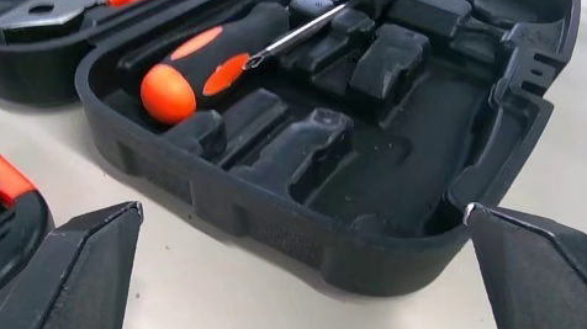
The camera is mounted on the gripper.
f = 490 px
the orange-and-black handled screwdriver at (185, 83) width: 2.3 cm
